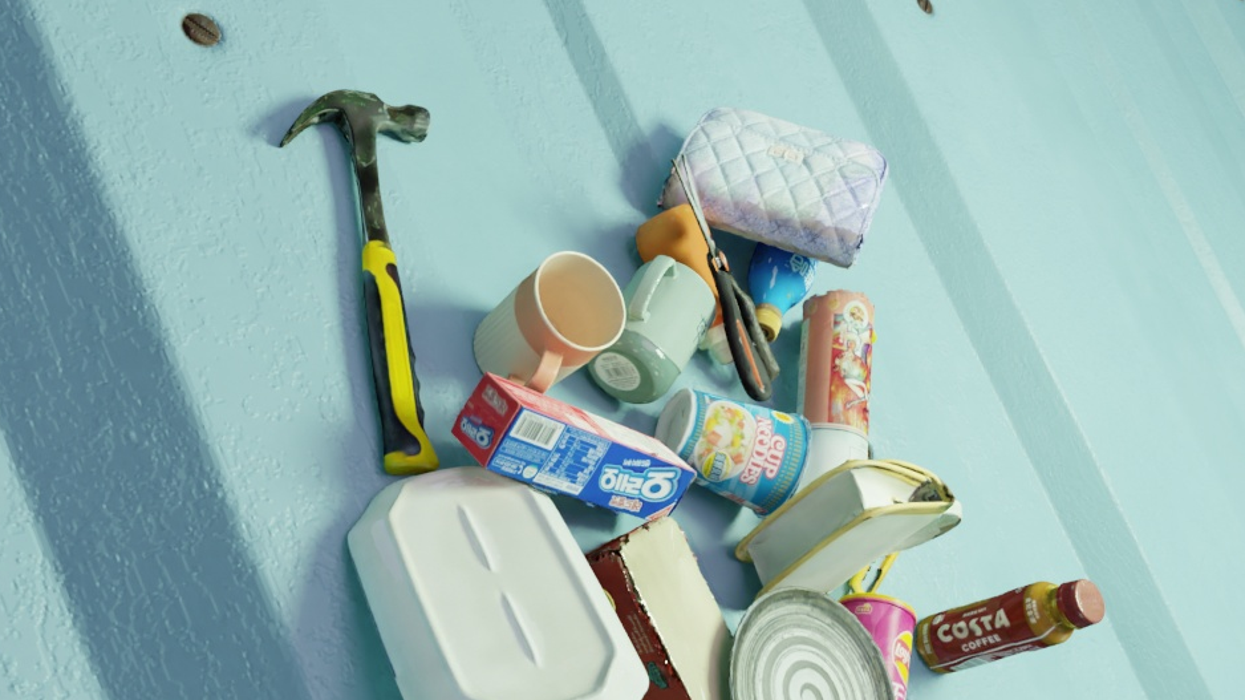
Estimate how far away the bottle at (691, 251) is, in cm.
111.5
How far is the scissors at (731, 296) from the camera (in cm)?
105.4
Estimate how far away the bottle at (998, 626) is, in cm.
109.7
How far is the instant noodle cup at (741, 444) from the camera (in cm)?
104.6
